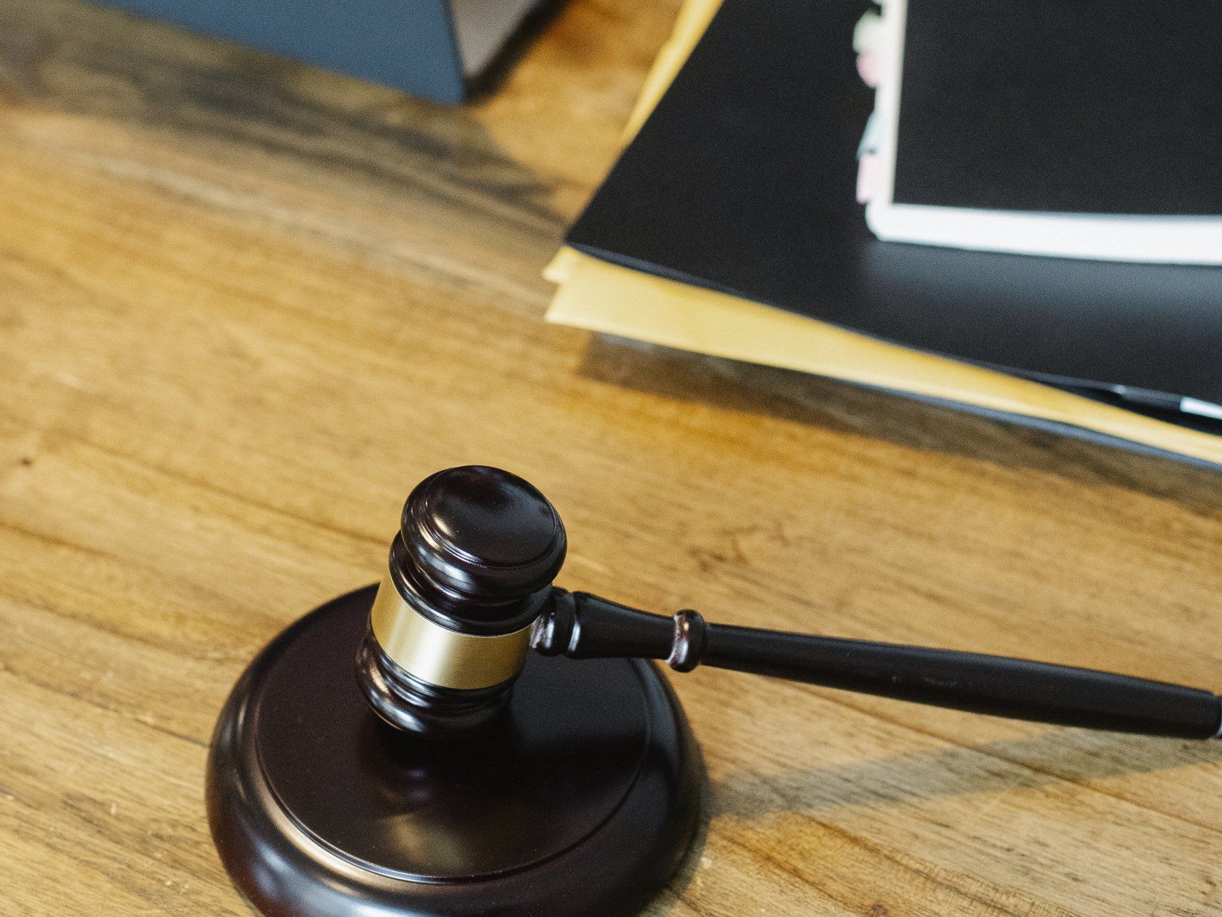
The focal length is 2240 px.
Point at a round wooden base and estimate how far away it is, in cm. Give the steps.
Pixel: (447, 807)
Edges: (207, 794), (695, 820)
Span in pixels = √((695 - 207)² + (820 - 794)²) = 489 px
True span ≈ 10.6 cm
Distance from the camera = focal length × true span / span in pixels = 2240 × 10.6 / 489 = 48.6 cm
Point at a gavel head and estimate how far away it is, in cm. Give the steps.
Pixel: (460, 600)
Edges: (411, 729), (506, 474)
Span in pixels = √((506 - 411)² + (729 - 474)²) = 272 px
True span ≈ 5.7 cm
Distance from the camera = focal length × true span / span in pixels = 2240 × 5.7 / 272 = 46.9 cm
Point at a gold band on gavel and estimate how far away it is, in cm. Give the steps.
Pixel: (443, 647)
Edges: (372, 619), (516, 672)
Span in pixels = √((516 - 372)² + (672 - 619)²) = 153 px
True span ≈ 3.3 cm
Distance from the camera = focal length × true span / span in pixels = 2240 × 3.3 / 153 = 48.3 cm
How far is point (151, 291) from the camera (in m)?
0.617
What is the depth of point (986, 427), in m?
0.594
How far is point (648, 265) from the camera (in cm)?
59.6
